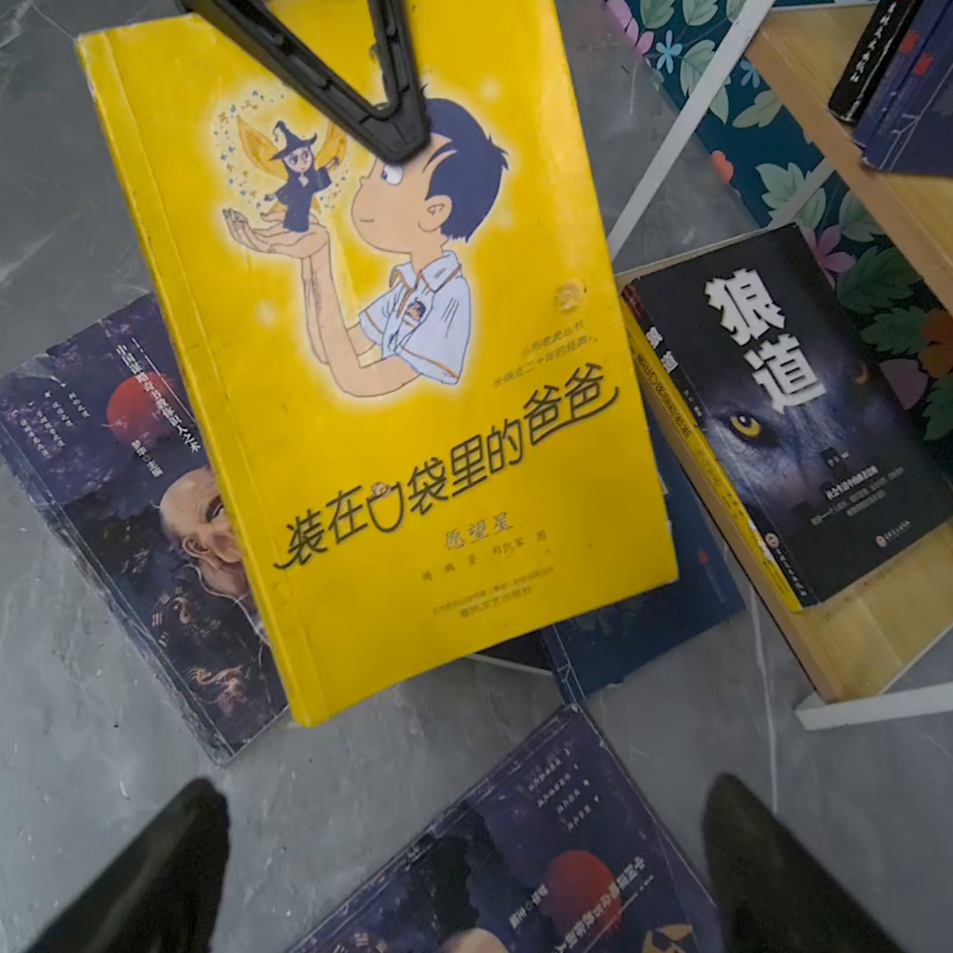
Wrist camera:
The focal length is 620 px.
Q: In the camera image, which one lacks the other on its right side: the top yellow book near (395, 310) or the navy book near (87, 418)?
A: The top yellow book
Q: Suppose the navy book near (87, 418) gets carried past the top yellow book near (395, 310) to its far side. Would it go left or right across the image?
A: Right
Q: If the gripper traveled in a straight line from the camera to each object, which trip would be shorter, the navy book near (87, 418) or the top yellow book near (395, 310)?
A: The top yellow book
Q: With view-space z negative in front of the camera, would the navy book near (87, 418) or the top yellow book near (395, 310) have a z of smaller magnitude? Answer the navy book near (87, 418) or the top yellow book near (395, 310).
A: The top yellow book
